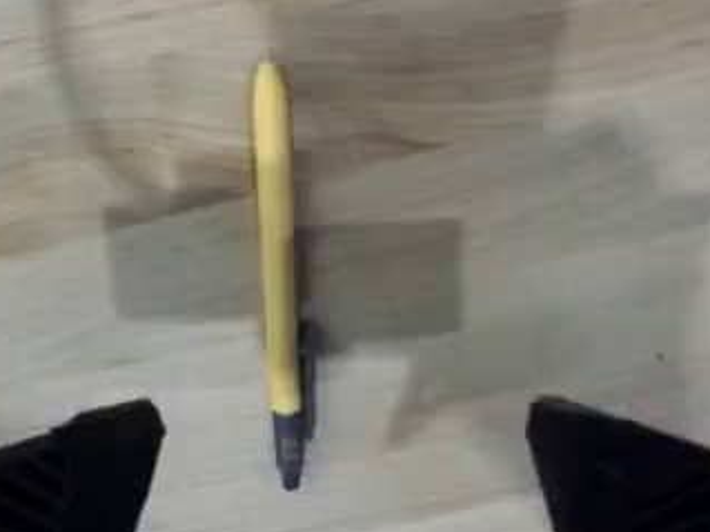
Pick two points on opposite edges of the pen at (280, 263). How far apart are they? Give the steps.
Real size ≈ 14.3 cm
Endpoints: (264, 63), (298, 485)
Size in pixels = √((298 − 264)² + (485 − 63)²) = 423 px
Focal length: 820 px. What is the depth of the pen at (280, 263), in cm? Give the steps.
Distance from the camera = focal length × real size / size in pixels = 820 × 14.3 / 423 = 27.7 cm
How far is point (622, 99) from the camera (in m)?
0.24
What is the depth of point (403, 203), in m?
0.25
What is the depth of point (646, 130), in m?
0.24
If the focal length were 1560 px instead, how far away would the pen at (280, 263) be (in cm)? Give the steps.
Distance from the camera = focal length × real size / size in pixels = 1560 × 14.3 / 423 = 52.7 cm
